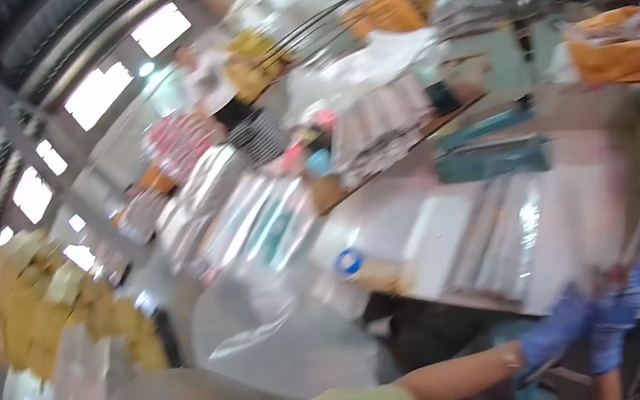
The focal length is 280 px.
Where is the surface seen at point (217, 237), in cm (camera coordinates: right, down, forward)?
(-57.4, 20.7, 146.8)

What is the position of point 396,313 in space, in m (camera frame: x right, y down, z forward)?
(0.271, 0.424, 0.943)

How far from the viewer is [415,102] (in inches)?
27.85

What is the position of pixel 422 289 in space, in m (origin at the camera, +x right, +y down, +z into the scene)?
(0.222, 0.202, 0.565)

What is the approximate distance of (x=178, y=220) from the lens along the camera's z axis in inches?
80.90

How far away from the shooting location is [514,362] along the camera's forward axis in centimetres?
22.4

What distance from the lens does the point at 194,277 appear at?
1603 millimetres

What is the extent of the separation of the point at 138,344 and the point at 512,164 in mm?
3688

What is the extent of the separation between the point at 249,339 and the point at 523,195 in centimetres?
65.1

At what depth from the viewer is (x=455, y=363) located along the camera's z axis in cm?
27.4

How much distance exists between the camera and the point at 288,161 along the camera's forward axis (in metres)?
1.342

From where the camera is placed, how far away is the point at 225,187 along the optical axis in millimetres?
1809

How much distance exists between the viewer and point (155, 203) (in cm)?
599.7

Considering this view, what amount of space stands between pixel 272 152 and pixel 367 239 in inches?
32.92

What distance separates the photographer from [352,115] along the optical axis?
0.863 m
